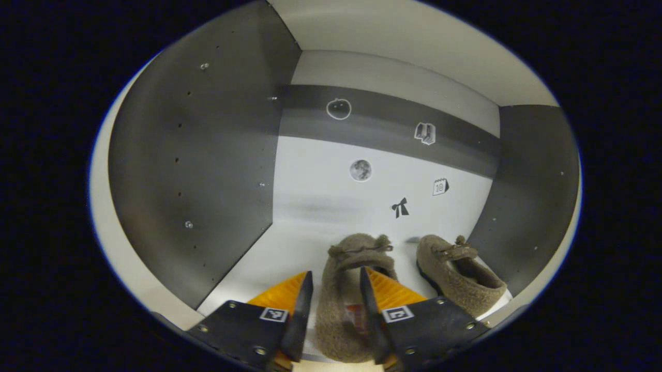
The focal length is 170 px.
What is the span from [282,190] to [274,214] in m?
0.062

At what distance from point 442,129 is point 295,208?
1.110 feet

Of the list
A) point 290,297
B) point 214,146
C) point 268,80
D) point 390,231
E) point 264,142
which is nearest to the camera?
point 290,297

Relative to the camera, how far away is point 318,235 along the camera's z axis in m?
0.325

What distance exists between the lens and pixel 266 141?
0.727ft

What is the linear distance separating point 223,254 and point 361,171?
0.256 m

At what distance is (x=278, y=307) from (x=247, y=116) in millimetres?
200

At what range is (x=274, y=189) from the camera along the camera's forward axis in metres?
0.294

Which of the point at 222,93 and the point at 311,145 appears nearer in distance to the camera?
the point at 222,93

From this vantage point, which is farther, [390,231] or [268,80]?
[390,231]

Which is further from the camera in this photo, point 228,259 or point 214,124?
point 228,259

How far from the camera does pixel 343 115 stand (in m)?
0.254

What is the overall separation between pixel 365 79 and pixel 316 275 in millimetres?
383

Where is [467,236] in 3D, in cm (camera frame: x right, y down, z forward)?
(36.8, 15.1, 32.2)

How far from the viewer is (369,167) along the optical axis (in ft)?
0.920

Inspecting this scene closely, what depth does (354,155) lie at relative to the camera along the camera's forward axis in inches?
10.81

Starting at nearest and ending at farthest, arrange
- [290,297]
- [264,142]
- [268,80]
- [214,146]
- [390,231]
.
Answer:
[290,297], [214,146], [268,80], [264,142], [390,231]

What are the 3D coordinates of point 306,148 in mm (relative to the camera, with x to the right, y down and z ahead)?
(-45, -77, 272)

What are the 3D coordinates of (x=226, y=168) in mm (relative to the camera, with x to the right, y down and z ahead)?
(-109, -24, 144)

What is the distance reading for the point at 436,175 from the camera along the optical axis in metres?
0.281

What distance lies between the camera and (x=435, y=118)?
0.804 ft

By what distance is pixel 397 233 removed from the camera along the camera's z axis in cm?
32.1

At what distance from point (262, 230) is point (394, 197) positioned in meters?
0.260
